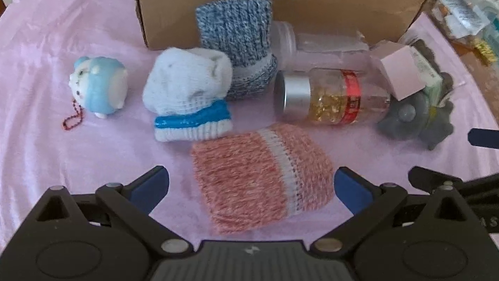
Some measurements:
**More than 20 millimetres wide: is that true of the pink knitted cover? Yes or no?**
Yes

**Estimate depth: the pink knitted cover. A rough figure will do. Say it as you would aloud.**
One hundred forty-eight millimetres

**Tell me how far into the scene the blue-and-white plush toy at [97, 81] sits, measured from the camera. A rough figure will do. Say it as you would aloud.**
One hundred sixty-four millimetres

